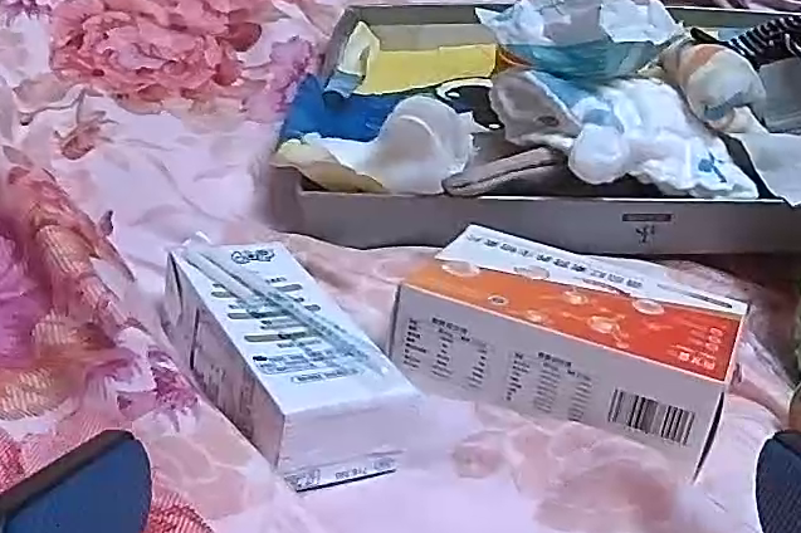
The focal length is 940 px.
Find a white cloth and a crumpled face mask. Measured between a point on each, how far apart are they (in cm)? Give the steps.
White cloth: pixel (645, 121), depth: about 44.5 cm
Crumpled face mask: pixel (582, 33), depth: about 46.1 cm
Difference across the image: about 5.3 cm
Depth difference = 46.1 - 44.5 = 1.6 cm
Straight-line distance = sqrt(difference across the image^2 + depth difference^2) = sqrt(5.3^2 + 1.6^2) = 5.5 cm
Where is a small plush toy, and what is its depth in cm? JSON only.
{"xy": [714, 77], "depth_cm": 46.0}
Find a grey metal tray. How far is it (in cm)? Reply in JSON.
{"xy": [633, 228], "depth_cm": 45.4}
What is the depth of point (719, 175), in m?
0.455
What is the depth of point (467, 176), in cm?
44.3
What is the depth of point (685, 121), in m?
0.458
